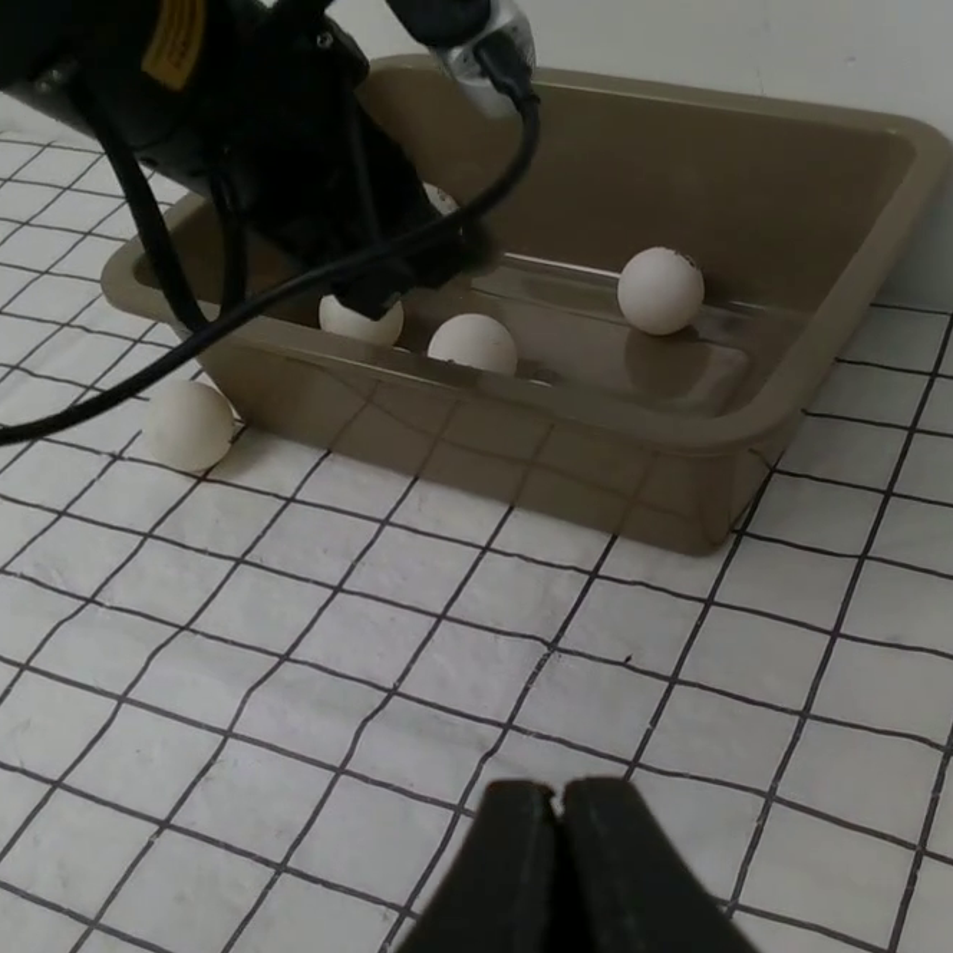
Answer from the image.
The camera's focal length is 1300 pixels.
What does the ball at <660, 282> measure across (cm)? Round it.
4 centimetres
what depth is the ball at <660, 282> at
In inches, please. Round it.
24 inches
